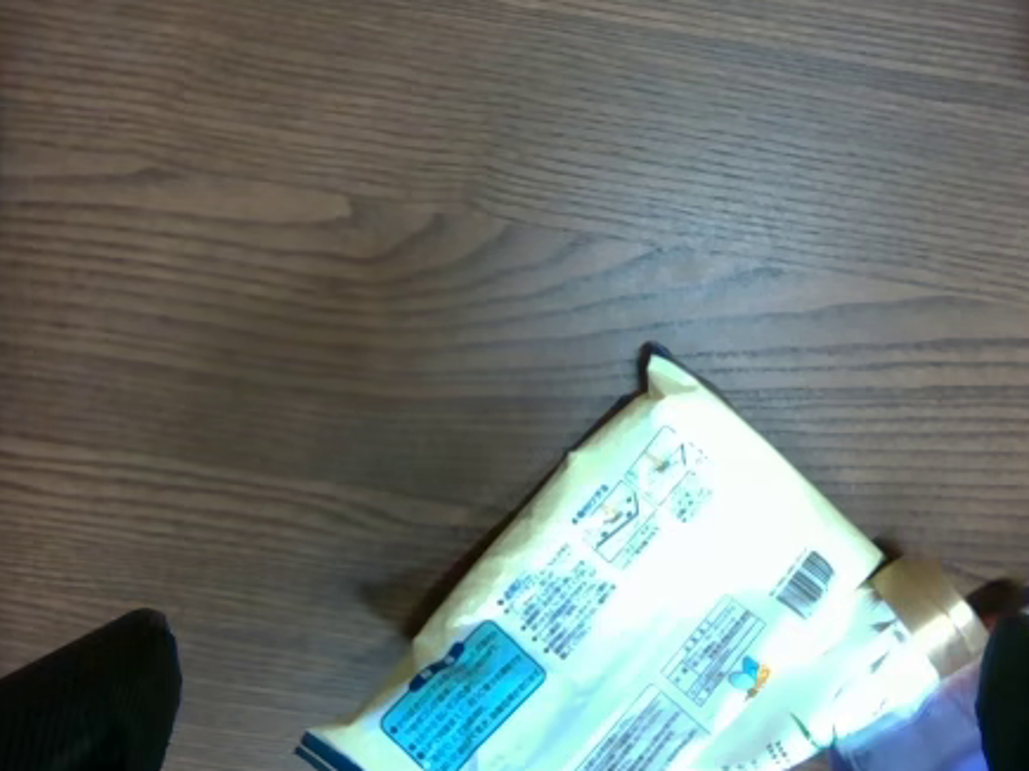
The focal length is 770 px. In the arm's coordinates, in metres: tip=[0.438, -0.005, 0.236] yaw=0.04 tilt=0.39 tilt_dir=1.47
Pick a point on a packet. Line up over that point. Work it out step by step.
Packet: at (623, 672)
Where the gripper would land: (529, 420)
Offset right in the image ≈ 0.037 m
Offset up in the image ≈ -0.095 m
Image right, in the arm's axes = (cos(yaw), sin(yaw)) = (cos(0.04), sin(0.04)) = (0.999, 0.040)
Image up, in the arm's axes = (-sin(yaw), cos(yaw)) = (-0.040, 0.999)
Move = offset right · image right + offset up · image up = 0.037 · (0.999, 0.040) + (-0.095) · (-0.040, 0.999) = (0.041, -0.093) m
Goal = tip + move = (0.438, -0.005) + (0.041, -0.093) = (0.479, -0.098) m
Distance to move = √(0.041² + (-0.093)²) = 0.102 m
Lined up before moving (within 0.02 m)? 0.102 ≥ 0.02, so no
